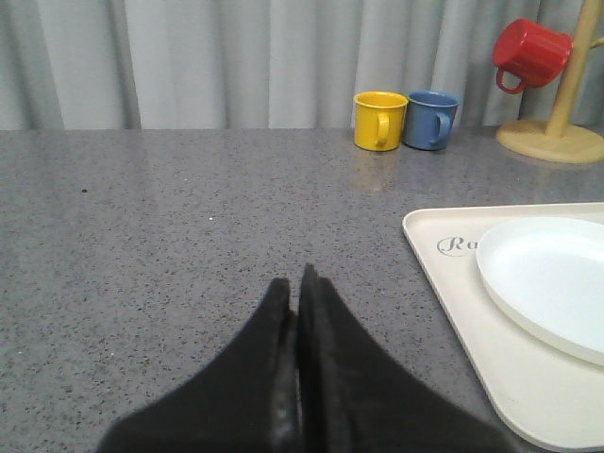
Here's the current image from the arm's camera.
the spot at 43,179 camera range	570 millimeters
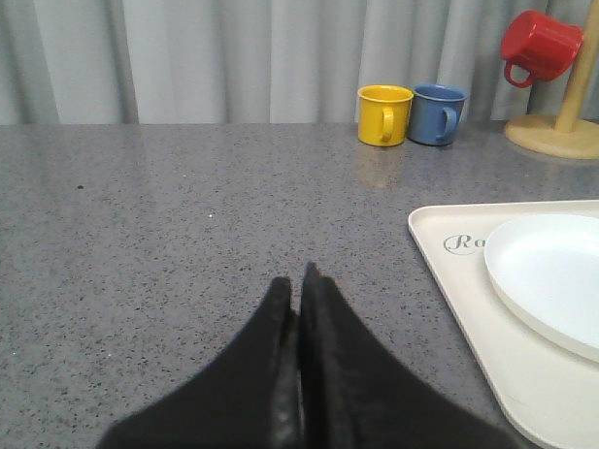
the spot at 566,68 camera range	595 millimeters
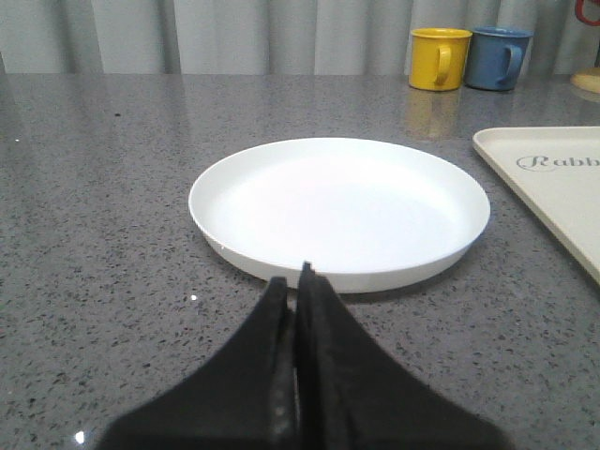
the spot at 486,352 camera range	197 millimeters
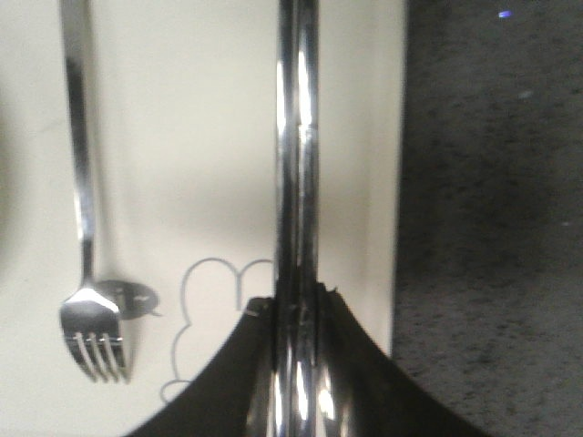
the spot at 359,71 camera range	176 millimeters
